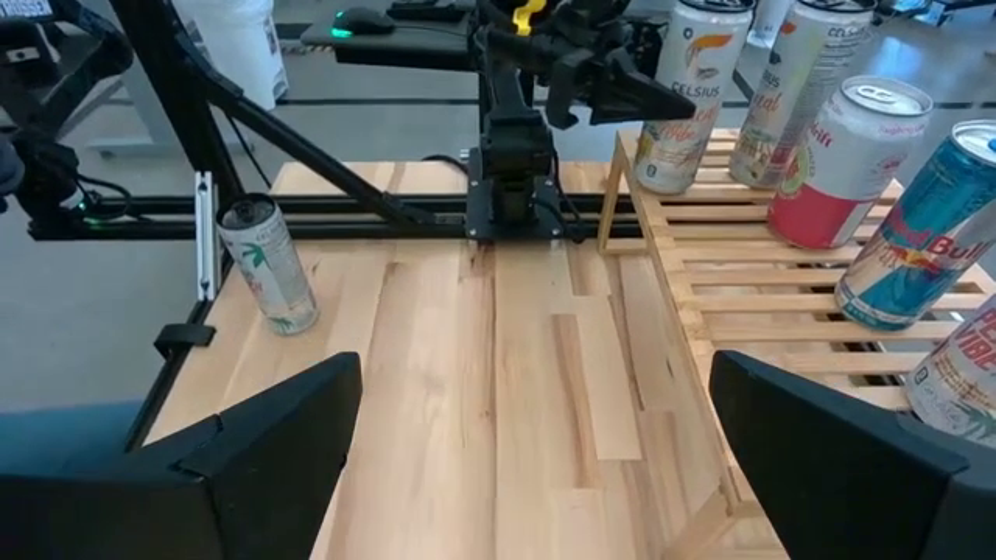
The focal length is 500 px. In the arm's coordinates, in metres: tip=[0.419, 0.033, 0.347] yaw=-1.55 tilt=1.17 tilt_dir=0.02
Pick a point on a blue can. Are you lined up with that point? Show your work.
Blue can: at (936, 234)
Where the gripper would land if lowered vertically: below the image
Gap right in the image ≈ 0.250 m
Gap up in the image ≈ 0.166 m
Image right, in the arm's axes = (cos(yaw), sin(yaw)) = (cos(-1.55), sin(-1.55)) = (0.021, -1.000)
Image up, in the arm's axes = (-sin(yaw), cos(yaw)) = (1.000, 0.021)
Move = gap right × image right + gap up × image up = 0.250 × (0.021, -1.000) + 0.166 × (1.000, 0.021) = (0.171, -0.247) m
Goal = tip + move = (0.419, 0.033) + (0.171, -0.247) = (0.590, -0.214) m
Length of the move = √(0.171² + (-0.247)²) = 0.300 m
Lined up (within 0.02 m)? 0.300 ≥ 0.02, so no
